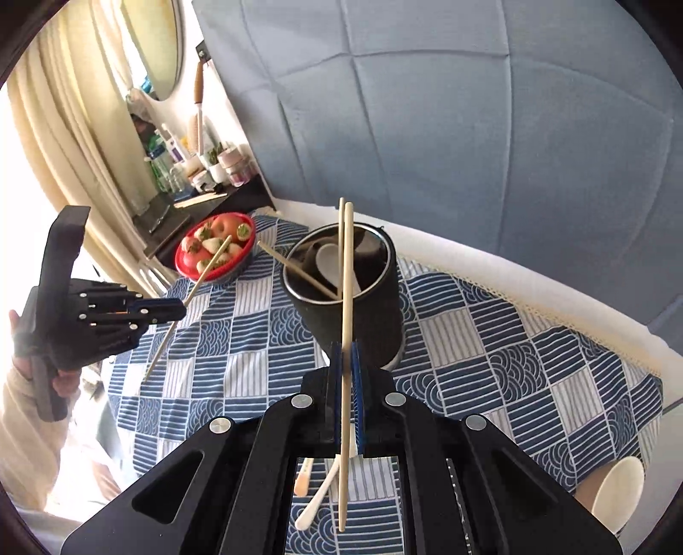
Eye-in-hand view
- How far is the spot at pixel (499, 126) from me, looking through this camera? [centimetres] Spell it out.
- Twenty-two centimetres.
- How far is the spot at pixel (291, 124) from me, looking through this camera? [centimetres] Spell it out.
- Forty-four centimetres.
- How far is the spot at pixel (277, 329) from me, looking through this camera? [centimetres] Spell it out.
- Forty centimetres.
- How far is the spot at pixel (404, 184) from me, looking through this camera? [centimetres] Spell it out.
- Thirty-nine centimetres.
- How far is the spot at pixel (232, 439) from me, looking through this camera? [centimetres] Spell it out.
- Six centimetres.
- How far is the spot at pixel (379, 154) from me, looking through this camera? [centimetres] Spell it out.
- Thirty-eight centimetres.
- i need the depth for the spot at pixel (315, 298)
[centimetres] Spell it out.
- Twenty-seven centimetres.
